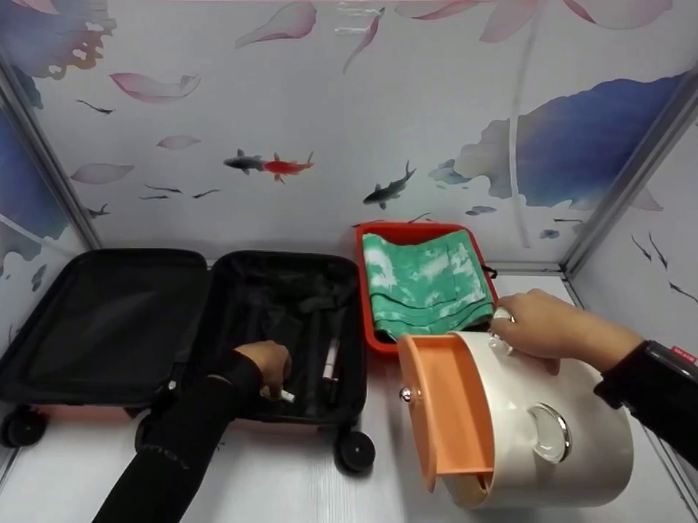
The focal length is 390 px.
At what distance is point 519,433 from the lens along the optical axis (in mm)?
487

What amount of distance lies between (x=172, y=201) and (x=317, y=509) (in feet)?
2.27

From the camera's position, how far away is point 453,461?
0.51m

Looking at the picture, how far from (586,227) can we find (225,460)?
92.9cm

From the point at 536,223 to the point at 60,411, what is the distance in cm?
109.3

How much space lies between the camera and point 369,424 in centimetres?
72.0

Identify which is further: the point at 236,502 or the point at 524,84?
the point at 524,84

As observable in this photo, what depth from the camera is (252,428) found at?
25.94 inches

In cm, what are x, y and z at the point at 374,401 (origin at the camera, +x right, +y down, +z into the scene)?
(4.6, 26.6, 74.7)

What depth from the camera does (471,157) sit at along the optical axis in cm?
84.0

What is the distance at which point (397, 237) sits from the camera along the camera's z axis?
3.057 feet

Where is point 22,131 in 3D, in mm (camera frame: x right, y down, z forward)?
(-616, -247, 656)

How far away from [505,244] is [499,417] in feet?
2.02

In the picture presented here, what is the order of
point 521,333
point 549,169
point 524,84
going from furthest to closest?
1. point 549,169
2. point 524,84
3. point 521,333

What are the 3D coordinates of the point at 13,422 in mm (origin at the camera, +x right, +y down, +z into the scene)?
(-578, 279, 598)

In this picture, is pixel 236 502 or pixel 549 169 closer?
pixel 236 502

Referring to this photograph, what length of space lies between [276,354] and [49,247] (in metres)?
0.57

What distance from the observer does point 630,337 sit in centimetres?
44.7

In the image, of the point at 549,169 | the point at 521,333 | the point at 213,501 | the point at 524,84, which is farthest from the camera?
the point at 549,169

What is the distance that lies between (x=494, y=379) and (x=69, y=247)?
895 millimetres

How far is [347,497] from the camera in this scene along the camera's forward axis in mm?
631

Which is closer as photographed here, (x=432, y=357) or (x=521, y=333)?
(x=521, y=333)

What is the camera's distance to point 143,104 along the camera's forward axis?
27.16 inches
